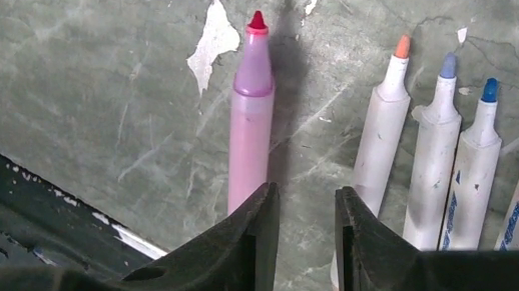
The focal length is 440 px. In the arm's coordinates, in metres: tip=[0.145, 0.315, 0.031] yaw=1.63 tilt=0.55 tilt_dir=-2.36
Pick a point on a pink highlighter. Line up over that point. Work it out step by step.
Pink highlighter: pixel (252, 94)
Going straight down, the gripper lands at: (332, 166)
Offset right in the image ≈ -0.022 m
Offset up in the image ≈ 0.032 m
Image right, in the arm's axes = (cos(yaw), sin(yaw)) = (cos(1.63), sin(1.63)) = (-0.059, 0.998)
Image up, in the arm's axes = (-sin(yaw), cos(yaw)) = (-0.998, -0.059)
Move = offset right × image right + offset up × image up = -0.022 × (-0.059, 0.998) + 0.032 × (-0.998, -0.059) = (-0.031, -0.024) m
Goal = tip + move = (0.145, 0.315) + (-0.031, -0.024) = (0.114, 0.291) m
Distance to move = √((-0.031)² + (-0.024)²) = 0.039 m
Already lined up (within 0.02 m)? 0.039 ≥ 0.02, so no
